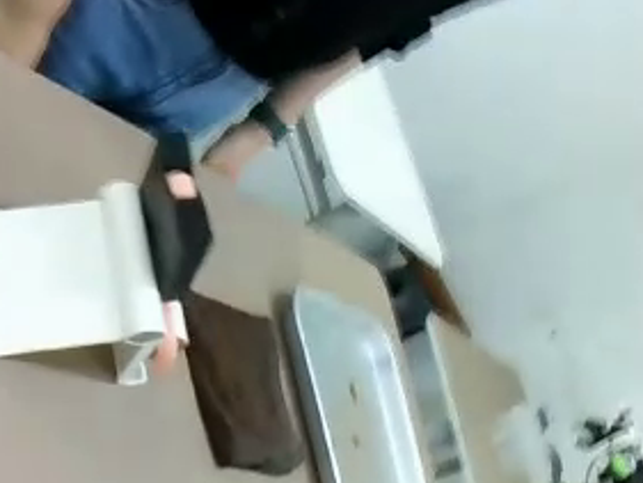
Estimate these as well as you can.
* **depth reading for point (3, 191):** 1.8 feet
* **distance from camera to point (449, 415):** 7.2 feet
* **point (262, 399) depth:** 2.5 feet
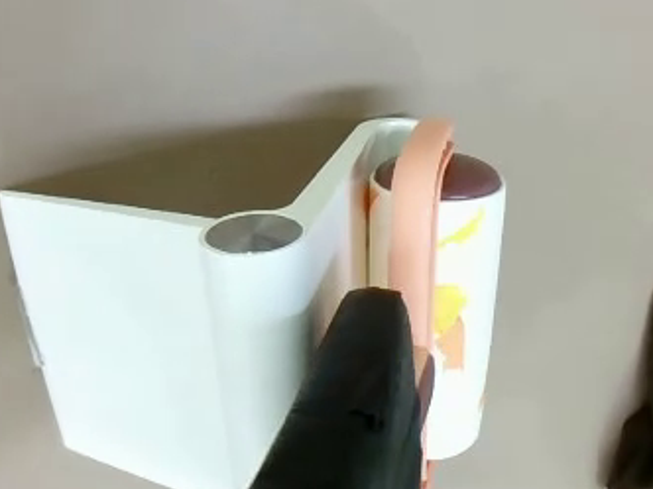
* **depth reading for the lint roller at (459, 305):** 0.7 feet
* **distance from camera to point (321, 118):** 0.8 feet
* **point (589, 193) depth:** 1.0 feet
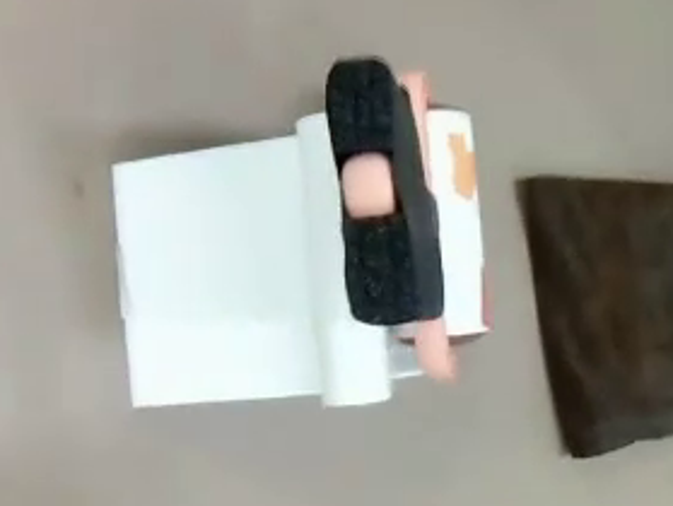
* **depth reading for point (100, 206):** 1.2 feet
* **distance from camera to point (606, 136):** 1.7 feet
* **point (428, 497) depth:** 1.4 feet
